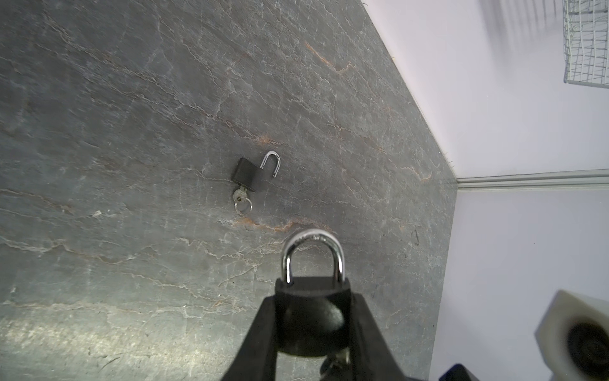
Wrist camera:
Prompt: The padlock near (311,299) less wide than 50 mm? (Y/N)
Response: Y

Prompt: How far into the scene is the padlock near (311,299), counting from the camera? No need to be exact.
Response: around 83 mm

